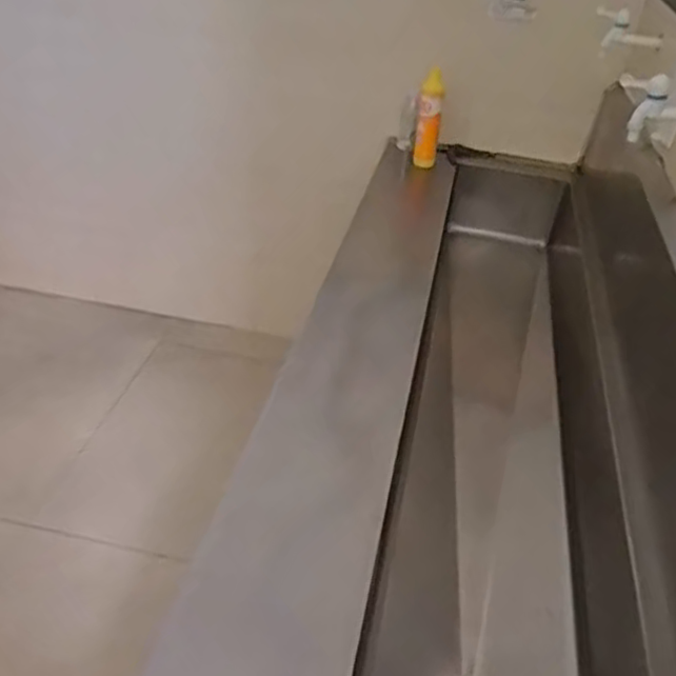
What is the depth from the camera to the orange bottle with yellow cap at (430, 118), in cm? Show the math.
Edges: (435, 67), (422, 168)
True size parallel to the image plane ≈ 24.7 cm
Size in the image = √((435 − 422)² + (168 − 67)²) = 102 px
Focal length ≈ 680 px
Distance from the camera = focal length × true size / size in the image = 680 × 24.7 / 102 = 164.7 cm
